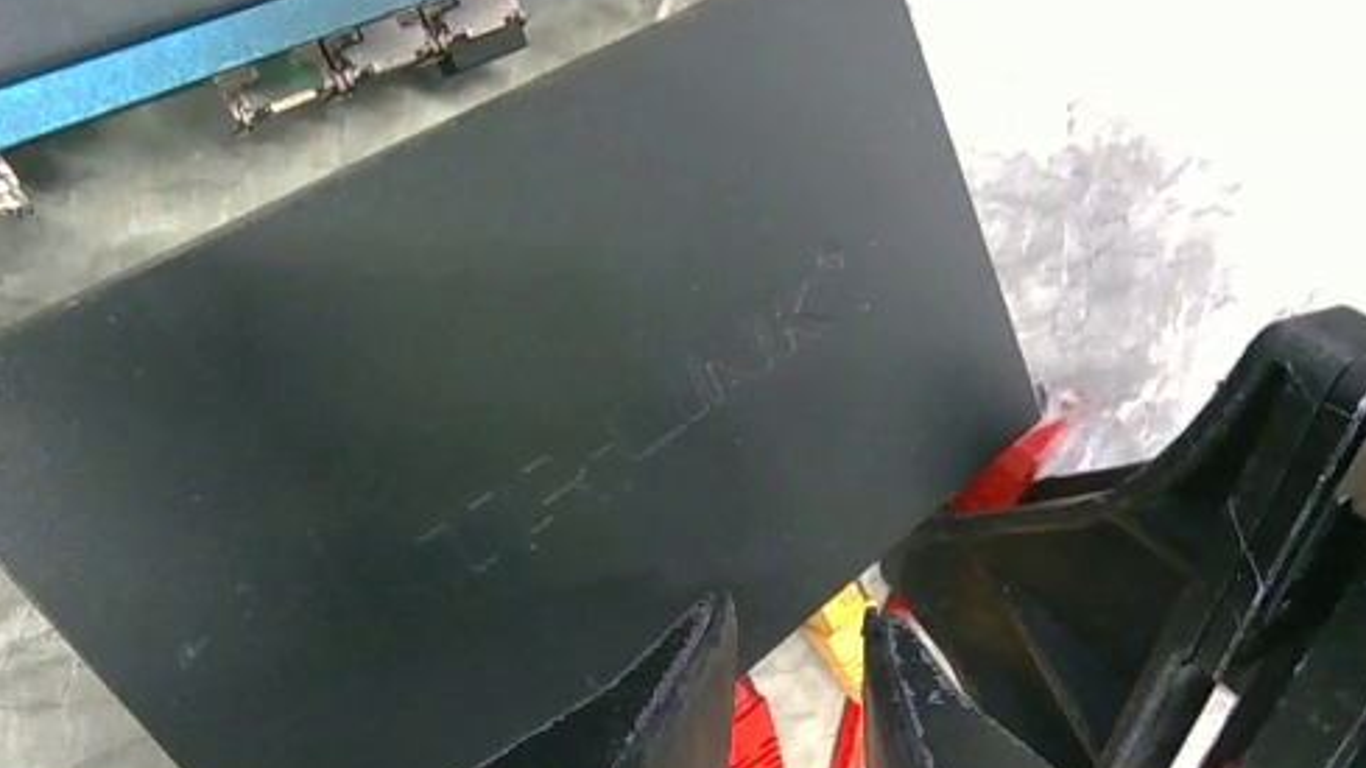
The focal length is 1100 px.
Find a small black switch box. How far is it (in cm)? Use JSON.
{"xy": [512, 420], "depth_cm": 15.6}
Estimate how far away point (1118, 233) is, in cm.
27.5
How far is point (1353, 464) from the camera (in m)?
0.14
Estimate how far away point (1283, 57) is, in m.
0.31
